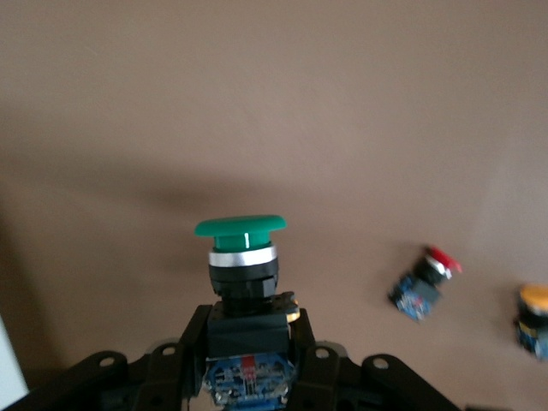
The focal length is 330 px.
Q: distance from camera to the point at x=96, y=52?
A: 30.7 cm
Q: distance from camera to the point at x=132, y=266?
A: 34.6 cm
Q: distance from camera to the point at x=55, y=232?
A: 33.2 cm
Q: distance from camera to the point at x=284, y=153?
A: 34.1 cm
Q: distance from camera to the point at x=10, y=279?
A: 33.5 cm
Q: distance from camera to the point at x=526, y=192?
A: 37.5 cm
